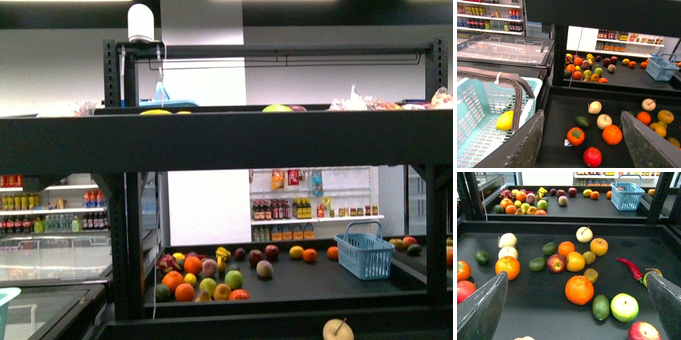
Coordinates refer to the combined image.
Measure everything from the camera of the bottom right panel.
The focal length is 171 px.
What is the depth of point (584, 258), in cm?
76.6
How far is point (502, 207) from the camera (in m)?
1.244
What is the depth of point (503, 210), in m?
1.240
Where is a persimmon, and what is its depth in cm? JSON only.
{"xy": [457, 271], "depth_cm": 64.0}
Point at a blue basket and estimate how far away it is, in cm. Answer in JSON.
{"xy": [627, 196], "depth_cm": 130.2}
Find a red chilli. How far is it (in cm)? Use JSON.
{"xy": [629, 267], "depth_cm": 73.8}
